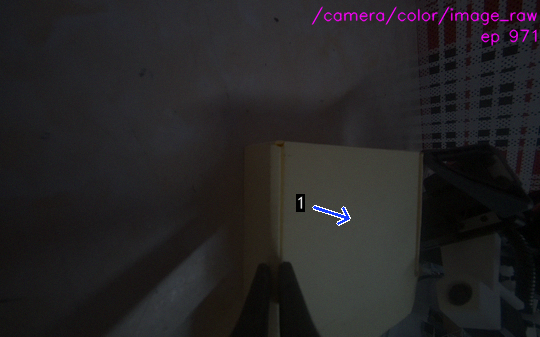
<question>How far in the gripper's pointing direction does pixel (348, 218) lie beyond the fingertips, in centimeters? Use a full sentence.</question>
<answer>For the fingertips to be even with pixel (348, 218), the arm must advance 3.3 centimeters.</answer>
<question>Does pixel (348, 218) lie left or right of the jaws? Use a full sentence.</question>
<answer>To center on pixel (348, 218), the arm must translate right.</answer>
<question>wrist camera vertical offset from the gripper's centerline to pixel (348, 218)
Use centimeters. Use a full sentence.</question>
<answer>In the wrist camera image, the vertical offset of pixel (348, 218) from the gripper's pointing line is 0.5 centimeters up.</answer>
